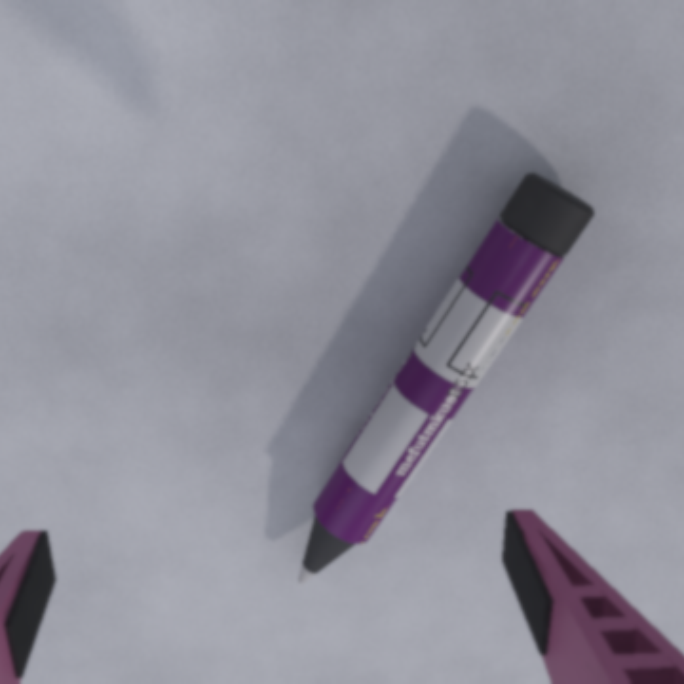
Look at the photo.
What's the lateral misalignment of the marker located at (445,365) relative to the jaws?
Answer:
4.0 centimeters right to line up with the marker located at (445,365).
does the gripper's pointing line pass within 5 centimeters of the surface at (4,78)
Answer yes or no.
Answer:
No
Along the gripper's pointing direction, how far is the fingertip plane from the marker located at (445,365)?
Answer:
5.4 centimeters.
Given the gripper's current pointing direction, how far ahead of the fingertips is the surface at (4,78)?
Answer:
Looks like 7.2 centimeters.
